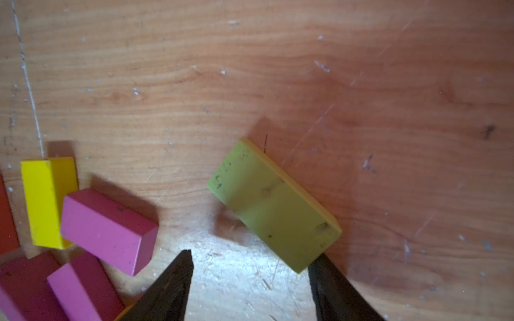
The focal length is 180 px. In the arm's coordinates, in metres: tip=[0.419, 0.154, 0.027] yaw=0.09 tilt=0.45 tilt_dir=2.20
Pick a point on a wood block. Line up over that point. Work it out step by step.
Wood block: pixel (282, 214)
Spot straight below the gripper: (257, 249)
Error right in the image ≈ 0.016 m
Error up in the image ≈ 0.028 m
Image right, in the arm's axes = (cos(yaw), sin(yaw)) = (cos(0.09), sin(0.09)) = (0.996, 0.090)
Image up, in the arm's axes = (-sin(yaw), cos(yaw)) = (-0.090, 0.996)
Move = error right × image right + error up × image up = 0.016 × (0.996, 0.090) + 0.028 × (-0.090, 0.996) = (0.013, 0.029) m
Target = tip + move = (0.419, 0.154) + (0.013, 0.029) = (0.432, 0.183) m
Length of the move = √(0.013² + 0.029²) = 0.032 m
Lined up already (within 0.02 m)? 0.032 ≥ 0.02, so no
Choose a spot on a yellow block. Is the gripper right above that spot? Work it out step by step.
Yellow block: pixel (49, 176)
Spot straight below the gripper: (257, 249)
Error right in the image ≈ -0.136 m
Error up in the image ≈ 0.036 m
Image right, in the arm's axes = (cos(yaw), sin(yaw)) = (cos(0.09), sin(0.09)) = (0.996, 0.090)
Image up, in the arm's axes = (-sin(yaw), cos(yaw)) = (-0.090, 0.996)
Move = error right × image right + error up × image up = -0.136 × (0.996, 0.090) + 0.036 × (-0.090, 0.996) = (-0.139, 0.024) m
Target = tip + move = (0.419, 0.154) + (-0.139, 0.024) = (0.280, 0.178) m
Length of the move = √((-0.139)² + 0.024²) = 0.141 m
Lined up (within 0.02 m)? 0.141 ≥ 0.02, so no
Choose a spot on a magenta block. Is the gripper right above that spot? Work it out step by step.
Magenta block: pixel (116, 234)
Spot straight below the gripper: (257, 249)
Error right in the image ≈ -0.083 m
Error up in the image ≈ 0.005 m
Image right, in the arm's axes = (cos(yaw), sin(yaw)) = (cos(0.09), sin(0.09)) = (0.996, 0.090)
Image up, in the arm's axes = (-sin(yaw), cos(yaw)) = (-0.090, 0.996)
Move = error right × image right + error up × image up = -0.083 × (0.996, 0.090) + 0.005 × (-0.090, 0.996) = (-0.083, -0.002) m
Target = tip + move = (0.419, 0.154) + (-0.083, -0.002) = (0.336, 0.152) m
Length of the move = √((-0.083)² + (-0.002)²) = 0.083 m
Lined up (within 0.02 m)? 0.083 ≥ 0.02, so no
